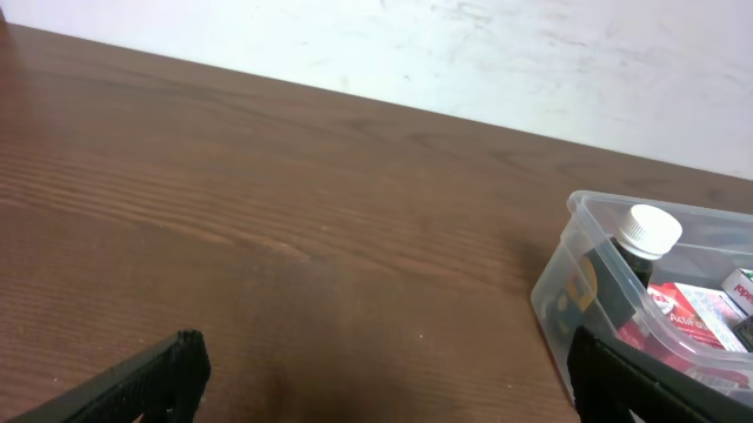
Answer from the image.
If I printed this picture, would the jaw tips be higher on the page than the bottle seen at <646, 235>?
No.
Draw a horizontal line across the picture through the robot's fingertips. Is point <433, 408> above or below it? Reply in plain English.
Point <433, 408> appears below the robot's fingertips in the picture.
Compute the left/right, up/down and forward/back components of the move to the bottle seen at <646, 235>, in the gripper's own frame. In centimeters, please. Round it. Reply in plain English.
Shift 16 centimetres right, 4 centimetres down and 13 centimetres forward.
